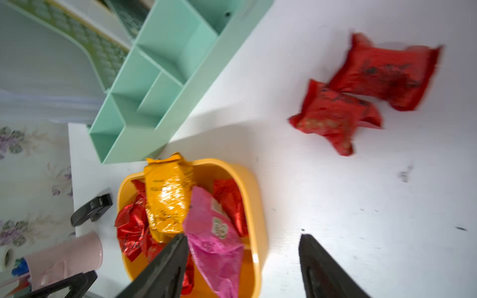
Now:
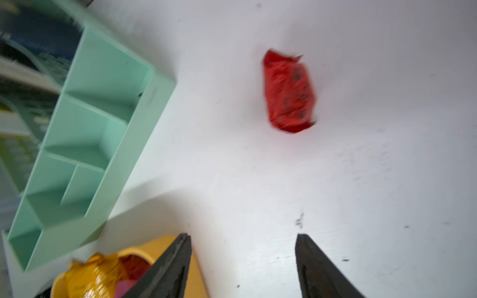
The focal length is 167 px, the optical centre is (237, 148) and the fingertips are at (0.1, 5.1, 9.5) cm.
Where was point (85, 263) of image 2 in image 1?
[164, 161]
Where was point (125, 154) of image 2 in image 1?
[204, 72]
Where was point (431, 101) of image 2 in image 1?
out of view
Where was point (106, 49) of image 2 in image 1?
out of view
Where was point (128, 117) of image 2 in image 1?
[219, 29]
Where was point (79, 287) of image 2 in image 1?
[158, 180]
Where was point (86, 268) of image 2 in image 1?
[165, 165]
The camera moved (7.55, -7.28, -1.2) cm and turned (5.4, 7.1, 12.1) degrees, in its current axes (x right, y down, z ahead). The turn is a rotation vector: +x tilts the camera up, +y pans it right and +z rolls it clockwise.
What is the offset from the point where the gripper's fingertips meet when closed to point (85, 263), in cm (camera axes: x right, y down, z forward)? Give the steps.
Same point in image 1: (164, 161)
Lens distortion: small, but non-square pixels can throw off triangulation
Estimated depth ≈ 19.0 cm
Right of the camera ≈ -17.4 cm
Down from the camera ≈ 12.3 cm
Offset = (right, down, depth) - fingertips = (-17.4, 12.3, 19.0) - (0.1, 5.1, 9.5) = (-17.5, 7.2, 9.5) cm
Would the fingertips close on that exact spot? no
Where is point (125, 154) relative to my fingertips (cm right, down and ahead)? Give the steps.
Same point in image 1: (204, 72)
Lens distortion: small, but non-square pixels can throw off triangulation
Estimated depth ≈ 25.6 cm
Right of the camera ≈ -17.3 cm
Down from the camera ≈ 0.8 cm
Offset = (right, down, depth) - fingertips = (-17.3, 0.8, 25.6) - (0.1, 5.1, 9.5) = (-17.4, -4.3, 16.1) cm
Would the fingertips close on that exact spot? no
